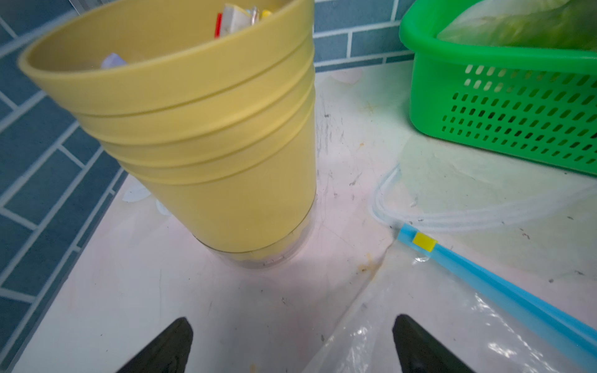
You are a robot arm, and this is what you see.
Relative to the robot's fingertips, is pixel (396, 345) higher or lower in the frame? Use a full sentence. Pixel (396, 345) is lower in the frame.
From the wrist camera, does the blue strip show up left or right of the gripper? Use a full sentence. The side of the gripper that the blue strip is on is the right.
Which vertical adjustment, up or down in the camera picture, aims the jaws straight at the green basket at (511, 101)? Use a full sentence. In the camera picture, the jaws need to travel toward the green basket by going up.
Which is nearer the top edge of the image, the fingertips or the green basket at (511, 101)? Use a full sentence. The green basket at (511, 101) is nearer the top of the image than the fingertips.
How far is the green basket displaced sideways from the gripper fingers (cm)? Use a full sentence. Lining my fingers up with the green basket takes a sideways move of 18.5 centimetres to the right.
